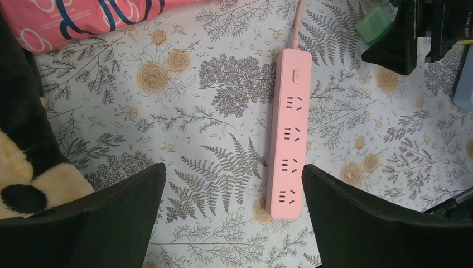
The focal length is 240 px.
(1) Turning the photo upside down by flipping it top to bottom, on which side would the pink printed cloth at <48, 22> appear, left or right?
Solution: left
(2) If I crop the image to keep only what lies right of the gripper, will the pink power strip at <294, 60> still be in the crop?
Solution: yes
